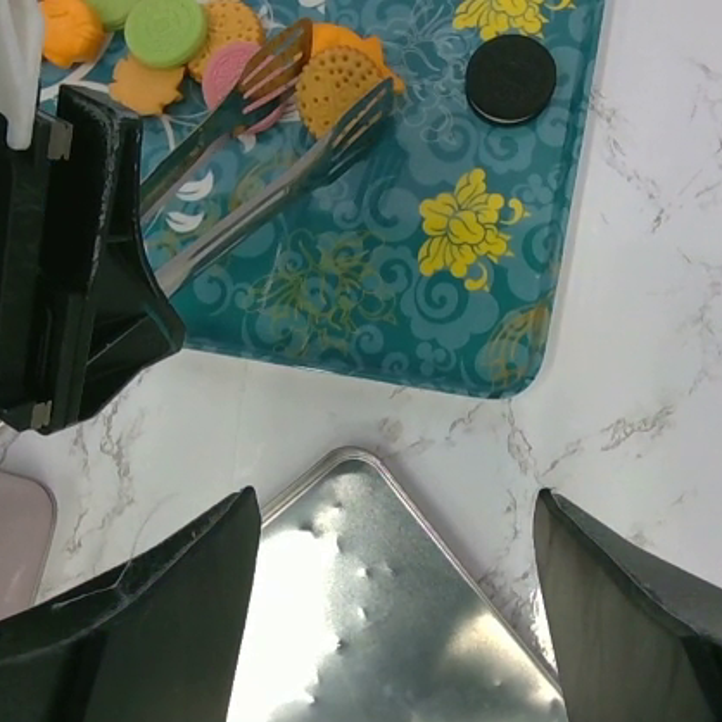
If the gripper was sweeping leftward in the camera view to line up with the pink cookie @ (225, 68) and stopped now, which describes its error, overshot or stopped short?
stopped short
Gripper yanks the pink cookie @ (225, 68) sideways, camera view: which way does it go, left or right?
right
